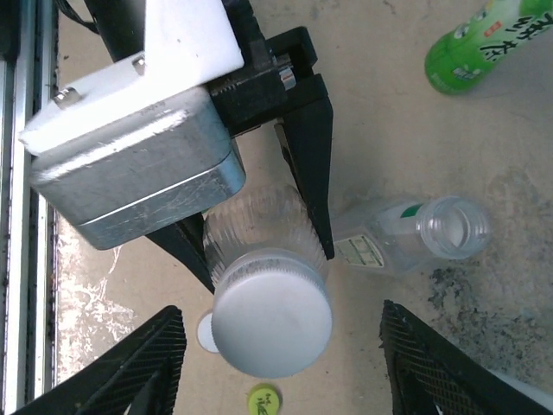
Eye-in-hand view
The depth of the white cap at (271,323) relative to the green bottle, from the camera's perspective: closer.
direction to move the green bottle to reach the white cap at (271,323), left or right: left
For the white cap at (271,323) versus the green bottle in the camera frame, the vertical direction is down.
